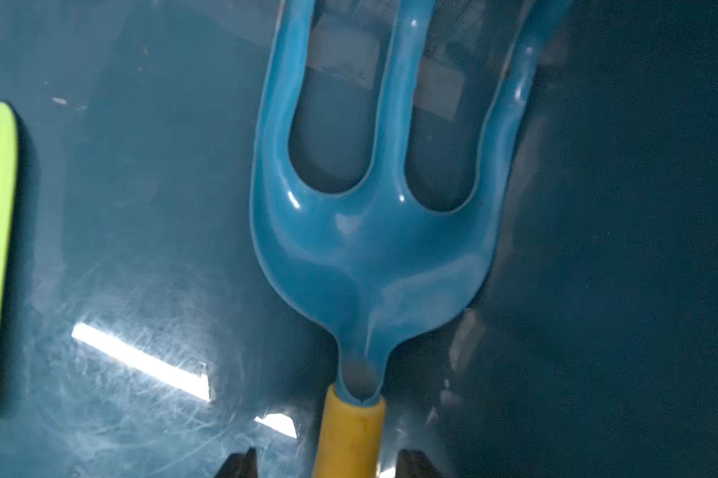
Operator: If I poke the storage box at (132, 176) on its left side, will it slide toward the centre of the photo?
Robot: yes
Operator: If I push the storage box at (132, 176) from its right side, will it move away from the centre or toward the centre of the photo?
Robot: away from the centre
